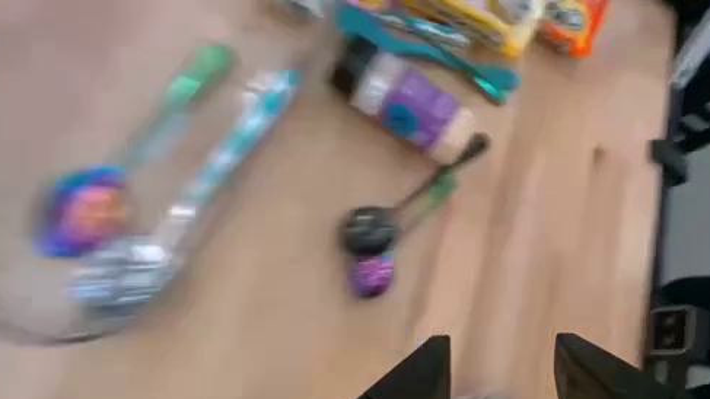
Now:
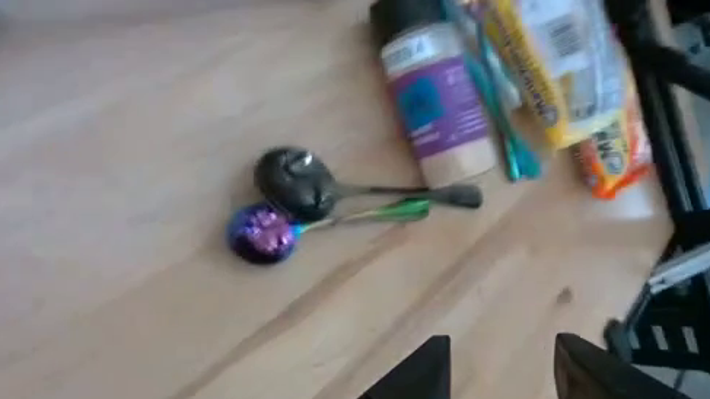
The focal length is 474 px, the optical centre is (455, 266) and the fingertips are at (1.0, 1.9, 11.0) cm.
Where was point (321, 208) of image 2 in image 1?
[391, 236]
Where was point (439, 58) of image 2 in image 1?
[393, 87]
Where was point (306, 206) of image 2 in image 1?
[382, 243]
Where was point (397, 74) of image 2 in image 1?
[375, 112]
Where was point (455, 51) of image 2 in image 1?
[399, 71]
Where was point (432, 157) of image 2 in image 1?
[433, 146]
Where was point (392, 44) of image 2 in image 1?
[358, 98]
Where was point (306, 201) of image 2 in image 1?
[381, 239]
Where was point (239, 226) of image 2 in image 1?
[358, 281]
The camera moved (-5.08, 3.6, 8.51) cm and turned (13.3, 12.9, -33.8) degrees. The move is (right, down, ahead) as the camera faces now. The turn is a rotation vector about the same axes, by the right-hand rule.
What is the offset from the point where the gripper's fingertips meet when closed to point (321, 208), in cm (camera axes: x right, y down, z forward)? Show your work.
In image 1: (391, 236)
Lens distortion: small
Without the rotation = (391, 236) rotated by (-13.3, -12.9, 33.8) degrees = (280, 277)
Disparity in y = 277 - 208 = 69 px
Pixels from centre = 277 - 266 = 11 px
Depth = (focal length * move down - pixels from centre * move ahead) / disparity = (474 * 3.6 - 11 * 8.51) / 69 = (1706.4 - 93.61) / 69 = 1612.79 / 69 = 23.4 cm
Right of the camera = (x - centre x) * depth / focal length = (321 - 455) * 23.4 / 474 = -6.6 cm
Down from the camera = (y - centre y) * depth / focal length = (208 - 266) * 23.4 / 474 = -2.9 cm
Offset = (right, down, depth) - fingertips = (-6.6, -2.9, 23.4) - (1.0, 1.9, 11.0) = (-7.6, -4.8, 12.4) cm
Between the fingers? no
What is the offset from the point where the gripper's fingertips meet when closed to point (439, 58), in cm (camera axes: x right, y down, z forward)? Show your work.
In image 1: (393, 87)
Lens distortion: small
Without the rotation = (393, 87) rotated by (-13.3, -12.9, 33.8) degrees = (371, 162)
Disparity in y = 162 - 58 = 104 px
Pixels from centre = 162 - 266 = -104 px
Depth = (focal length * move down - pixels from centre * move ahead) / disparity = (474 * 3.6 - (-104) * 8.51) / 104 = (1706.4 - (-885.04)) / 104 = 2591.44 / 104 = 24.9 cm
Right of the camera = (x - centre x) * depth / focal length = (439 - 455) * 24.9 / 474 = -0.8 cm
Down from the camera = (y - centre y) * depth / focal length = (58 - 266) * 24.9 / 474 = -10.9 cm
Offset = (right, down, depth) - fingertips = (-0.8, -10.9, 24.9) - (1.0, 1.9, 11.0) = (-1.8, -12.8, 13.9) cm
Between the fingers? no
